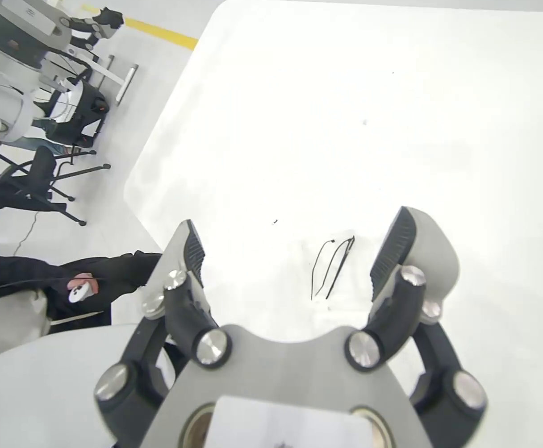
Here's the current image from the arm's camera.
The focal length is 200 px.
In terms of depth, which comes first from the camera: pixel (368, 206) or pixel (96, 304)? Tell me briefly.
That would be pixel (368, 206).
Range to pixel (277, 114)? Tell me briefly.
About 0.355 meters.
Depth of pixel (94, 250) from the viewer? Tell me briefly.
About 2.027 meters from the camera.
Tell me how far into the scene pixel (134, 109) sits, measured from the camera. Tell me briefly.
It's about 2.032 meters away.
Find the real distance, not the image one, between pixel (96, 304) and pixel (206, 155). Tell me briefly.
~0.857 meters
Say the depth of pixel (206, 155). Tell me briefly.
That's 0.438 meters.
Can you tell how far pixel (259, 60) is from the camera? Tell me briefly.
That's 0.393 meters.
